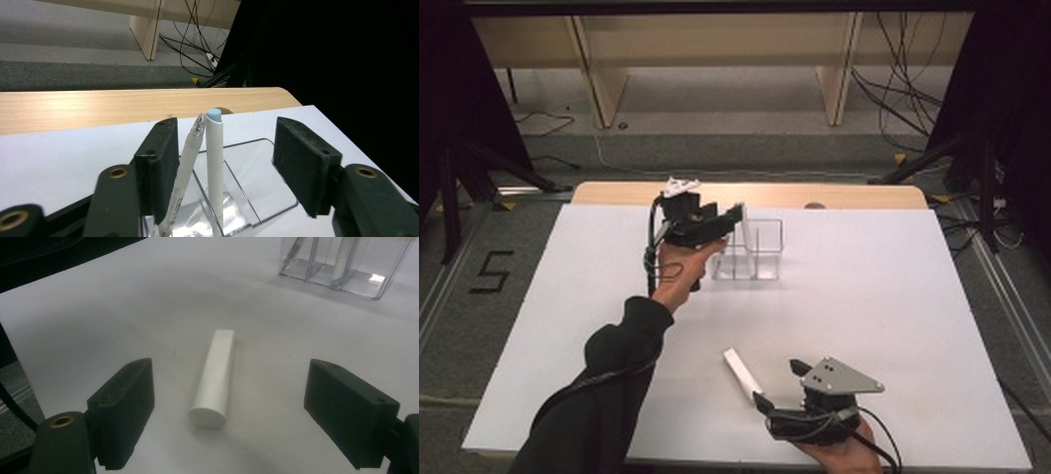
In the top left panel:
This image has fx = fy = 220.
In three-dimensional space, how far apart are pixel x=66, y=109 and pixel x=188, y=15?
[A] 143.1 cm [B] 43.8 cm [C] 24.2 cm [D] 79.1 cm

A

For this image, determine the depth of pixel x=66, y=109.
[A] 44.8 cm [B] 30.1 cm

B

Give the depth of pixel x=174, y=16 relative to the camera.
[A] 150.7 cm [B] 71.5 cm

A

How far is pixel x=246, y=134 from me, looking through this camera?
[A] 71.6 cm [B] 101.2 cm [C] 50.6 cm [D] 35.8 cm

D

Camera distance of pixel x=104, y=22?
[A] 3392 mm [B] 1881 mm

B

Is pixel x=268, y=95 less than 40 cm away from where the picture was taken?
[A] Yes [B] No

B

